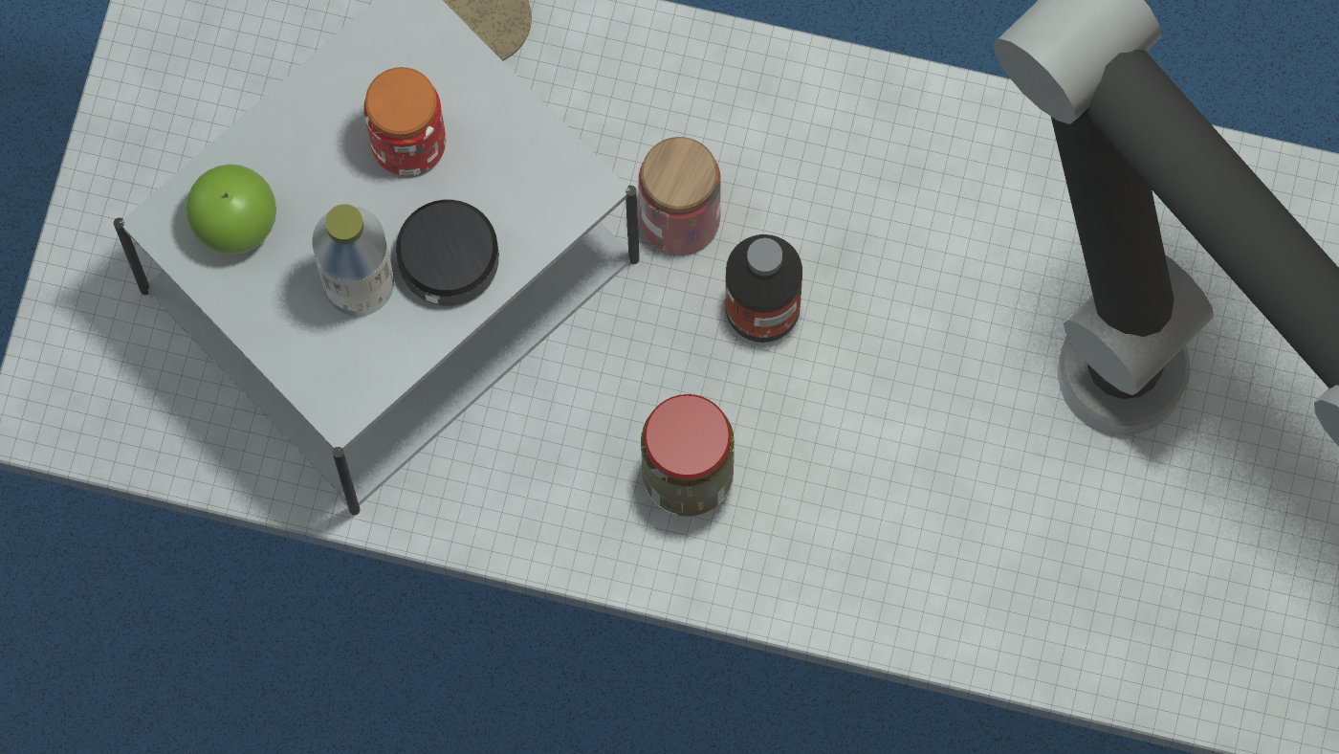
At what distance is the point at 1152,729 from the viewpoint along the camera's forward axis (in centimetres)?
393.4

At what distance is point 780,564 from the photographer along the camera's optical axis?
3978 millimetres

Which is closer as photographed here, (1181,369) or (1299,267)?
(1299,267)

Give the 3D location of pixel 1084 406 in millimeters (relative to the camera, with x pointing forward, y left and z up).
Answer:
(3980, -360, -25)

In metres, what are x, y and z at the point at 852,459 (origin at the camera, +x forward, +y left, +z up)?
(4.003, -0.160, -0.072)

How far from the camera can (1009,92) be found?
4.098m

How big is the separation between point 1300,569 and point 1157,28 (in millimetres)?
701

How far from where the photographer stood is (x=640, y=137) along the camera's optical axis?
4088mm

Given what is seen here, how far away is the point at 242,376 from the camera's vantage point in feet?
13.182

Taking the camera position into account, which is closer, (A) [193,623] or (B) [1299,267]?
(B) [1299,267]

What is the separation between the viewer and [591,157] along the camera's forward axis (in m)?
3.882

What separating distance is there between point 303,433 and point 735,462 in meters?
0.378

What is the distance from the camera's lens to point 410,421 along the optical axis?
4.005m

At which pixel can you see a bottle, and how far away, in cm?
(763, 288), 392.0 cm

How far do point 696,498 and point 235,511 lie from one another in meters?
0.407

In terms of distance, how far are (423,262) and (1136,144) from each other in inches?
26.64

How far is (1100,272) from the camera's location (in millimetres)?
3736
